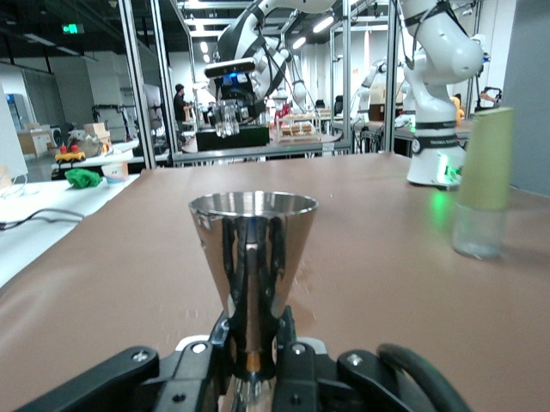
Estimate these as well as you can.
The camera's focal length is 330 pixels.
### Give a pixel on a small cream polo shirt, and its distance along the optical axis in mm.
This image doesn't seem to have a small cream polo shirt in it.

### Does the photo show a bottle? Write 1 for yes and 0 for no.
1

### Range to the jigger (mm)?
The depth is 106 millimetres.

